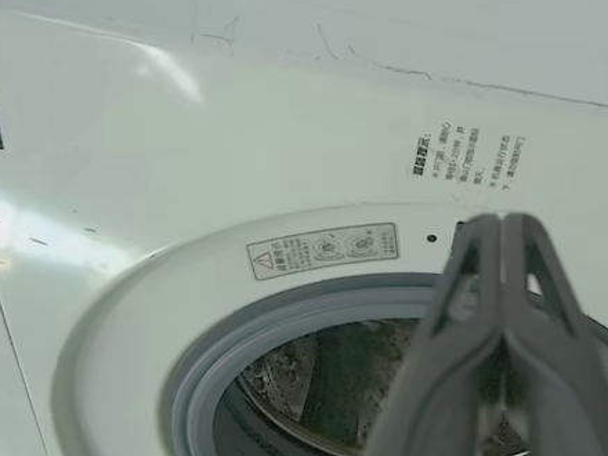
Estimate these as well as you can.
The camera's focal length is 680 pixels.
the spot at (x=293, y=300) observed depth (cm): 40
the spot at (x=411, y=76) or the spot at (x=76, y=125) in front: spot at (x=411, y=76)
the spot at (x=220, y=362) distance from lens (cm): 44
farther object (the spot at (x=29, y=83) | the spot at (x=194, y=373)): spot at (x=194, y=373)
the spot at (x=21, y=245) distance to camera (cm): 39
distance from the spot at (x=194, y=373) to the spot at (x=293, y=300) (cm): 9
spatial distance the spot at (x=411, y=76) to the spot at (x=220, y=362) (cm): 23
